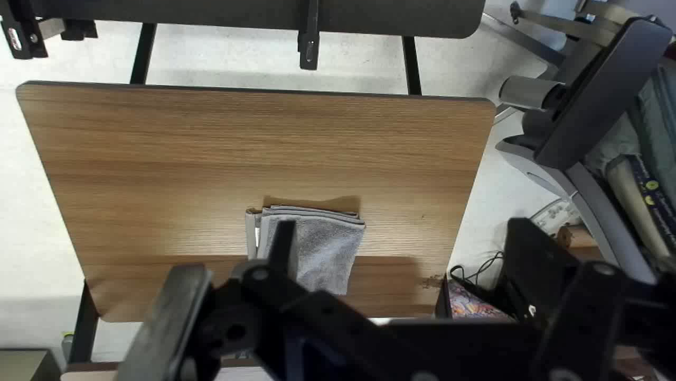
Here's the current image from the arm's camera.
From the viewpoint of this shot, is the towel at pixel [325, 251] under 1000 mm away? Answer yes or no.
yes
Give the range difference of pixel [615, 235] relative to pixel [593, 292]. Give it in millimeters. Leave out the unit.
540
In terms of distance from the camera, does pixel [129, 72] exceed pixel [651, 267]? Answer yes or no.
yes
Which lies at a shorter distance from the camera: pixel [283, 79] or the grey chair at pixel [602, 95]?
grey chair at pixel [602, 95]
From the camera, how far is the table at pixel [254, 142] in millimeters? Leave out the unit.
541
Can you measure the table at pixel [254, 142] to the towel at pixel [325, 251] in millimeters? Leave out the unit.
211
Quick sanity check: pixel [135, 256] more than 1300 mm out from the camera? Answer yes or no.
no
From the camera, how far is pixel [22, 106] in millimeters? Leave out the unit.
487
